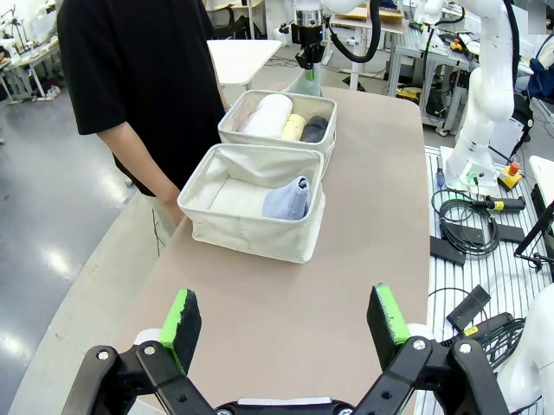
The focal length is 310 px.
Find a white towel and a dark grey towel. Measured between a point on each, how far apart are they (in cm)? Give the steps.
White towel: at (266, 123), depth: about 78.2 cm
Dark grey towel: at (316, 127), depth: about 85.4 cm
Offset across the image: about 13.9 cm
Depth offset = 85.4 - 78.2 = 7.2 cm
Distance = sqrt(offset across the image^2 + depth offset^2) = sqrt(13.9^2 + 7.2^2) = 15.7 cm
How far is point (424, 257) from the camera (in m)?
0.65
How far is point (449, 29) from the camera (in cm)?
217.3
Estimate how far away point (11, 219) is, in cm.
203.4
